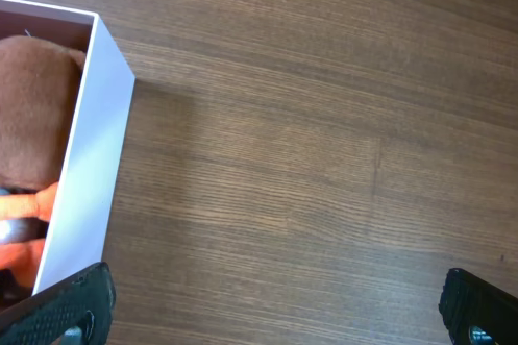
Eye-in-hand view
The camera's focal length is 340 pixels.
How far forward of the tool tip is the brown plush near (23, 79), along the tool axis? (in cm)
13.2 centimetres
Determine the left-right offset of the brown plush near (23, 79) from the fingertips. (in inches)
6.3 inches left
